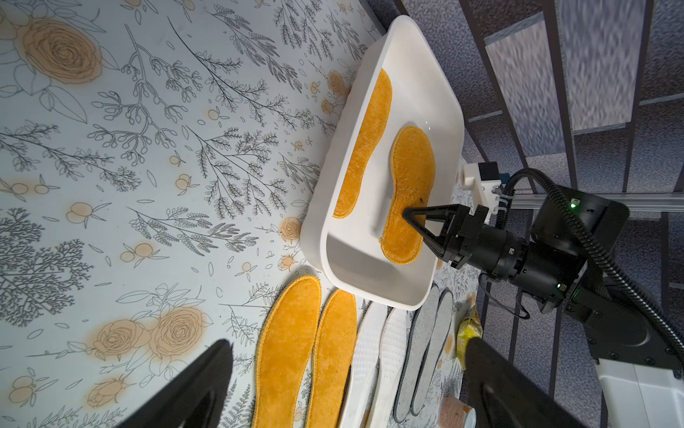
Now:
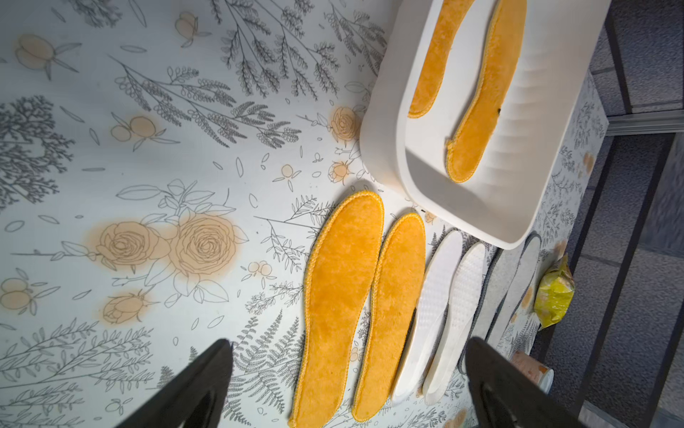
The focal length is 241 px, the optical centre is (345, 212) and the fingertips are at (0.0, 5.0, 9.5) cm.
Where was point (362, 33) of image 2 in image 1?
[303, 170]
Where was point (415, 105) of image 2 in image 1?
[340, 210]
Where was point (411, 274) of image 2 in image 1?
[345, 335]
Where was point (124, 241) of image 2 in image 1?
[115, 336]
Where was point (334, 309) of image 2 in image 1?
[281, 374]
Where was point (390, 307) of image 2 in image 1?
[328, 366]
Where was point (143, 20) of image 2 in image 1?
[154, 183]
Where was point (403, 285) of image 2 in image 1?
[339, 346]
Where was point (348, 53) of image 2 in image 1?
[293, 183]
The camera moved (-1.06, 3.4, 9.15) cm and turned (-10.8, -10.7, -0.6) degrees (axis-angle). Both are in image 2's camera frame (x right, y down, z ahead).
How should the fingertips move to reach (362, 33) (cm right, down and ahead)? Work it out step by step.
Same point in image 1: (303, 170)
Lens distortion: small, but non-square pixels can throw off triangulation
Depth ≈ 20.2 cm
Right of the camera ≈ 1.4 cm
Down from the camera ≈ -14.1 cm
Offset = (right, down, depth) - fingertips = (1.4, -14.1, 20.2) - (0.0, 5.0, 9.5) = (1.4, -19.1, 10.7) cm
Between the fingers? no
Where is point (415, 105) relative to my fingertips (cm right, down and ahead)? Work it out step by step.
Same point in image 1: (340, 210)
Lens distortion: small, but non-square pixels can throw off triangulation
Depth ≈ 23.3 cm
Right of the camera ≈ 6.8 cm
Down from the camera ≈ -9.7 cm
Offset = (right, down, depth) - fingertips = (6.8, -9.7, 23.3) - (0.0, 5.0, 9.5) = (6.8, -14.7, 13.8) cm
Between the fingers? no
